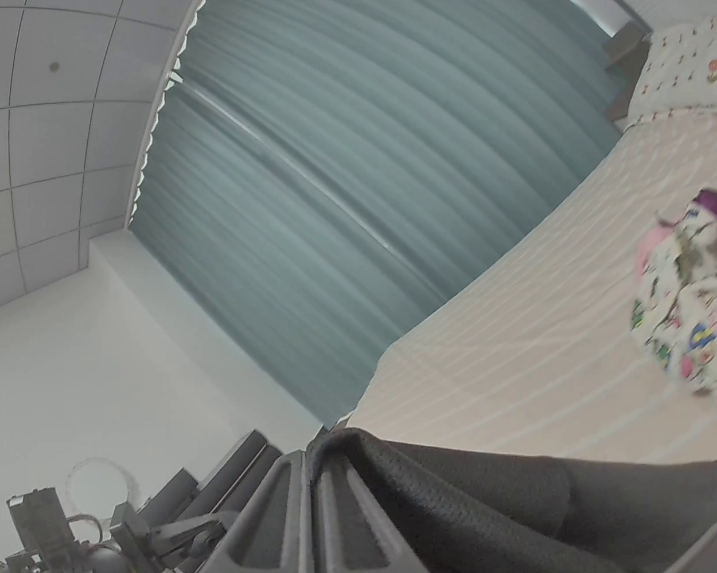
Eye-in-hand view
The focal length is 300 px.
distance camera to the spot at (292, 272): 2.09 m
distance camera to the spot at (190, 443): 2.00 m
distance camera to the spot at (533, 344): 0.64 m
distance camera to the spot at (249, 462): 1.99 m
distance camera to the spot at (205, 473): 1.92 m
